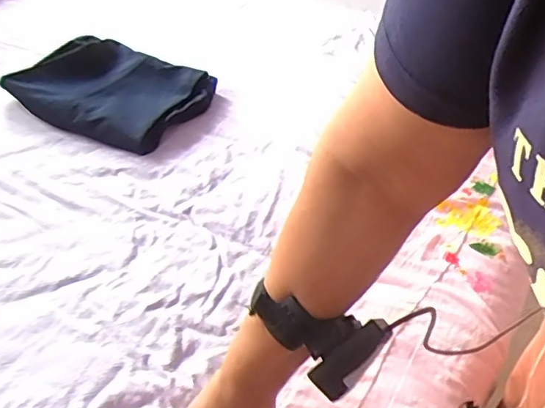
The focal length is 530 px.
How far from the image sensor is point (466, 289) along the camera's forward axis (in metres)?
0.746

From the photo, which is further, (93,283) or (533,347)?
(93,283)

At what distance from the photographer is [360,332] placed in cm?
39.8

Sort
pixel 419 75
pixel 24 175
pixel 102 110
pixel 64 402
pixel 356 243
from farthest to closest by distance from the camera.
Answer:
pixel 102 110
pixel 24 175
pixel 64 402
pixel 356 243
pixel 419 75

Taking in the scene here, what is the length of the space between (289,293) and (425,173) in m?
0.134

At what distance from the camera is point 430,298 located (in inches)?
28.79

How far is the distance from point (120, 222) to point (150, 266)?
109 millimetres

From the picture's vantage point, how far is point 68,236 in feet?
2.596

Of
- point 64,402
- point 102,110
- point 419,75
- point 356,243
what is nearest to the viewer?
point 419,75

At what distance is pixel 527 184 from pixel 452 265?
0.579m

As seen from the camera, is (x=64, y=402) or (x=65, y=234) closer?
(x=64, y=402)

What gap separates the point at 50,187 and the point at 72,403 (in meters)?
0.404

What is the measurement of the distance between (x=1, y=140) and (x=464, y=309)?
0.839 metres

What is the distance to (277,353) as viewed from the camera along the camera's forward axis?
1.362 feet

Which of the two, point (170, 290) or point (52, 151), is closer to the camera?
point (170, 290)

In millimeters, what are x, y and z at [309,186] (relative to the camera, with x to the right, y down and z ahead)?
(25, -12, 358)

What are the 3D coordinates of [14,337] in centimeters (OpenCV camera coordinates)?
(-32.0, 16.5, 65.1)

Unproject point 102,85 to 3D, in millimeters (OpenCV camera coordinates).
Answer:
(-347, -242, 1065)

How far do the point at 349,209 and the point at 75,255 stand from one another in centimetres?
53.8

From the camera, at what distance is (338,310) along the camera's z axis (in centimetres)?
39.9

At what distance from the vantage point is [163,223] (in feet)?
2.652

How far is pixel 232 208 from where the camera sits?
834 millimetres

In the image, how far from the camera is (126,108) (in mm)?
1021
